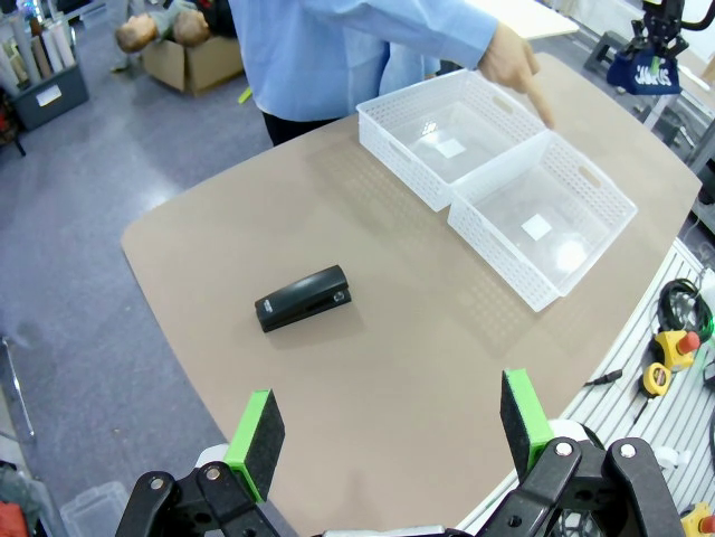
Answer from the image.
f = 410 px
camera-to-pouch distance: 556 millimeters
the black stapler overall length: 114 millimeters
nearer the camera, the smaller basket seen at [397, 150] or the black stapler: the black stapler
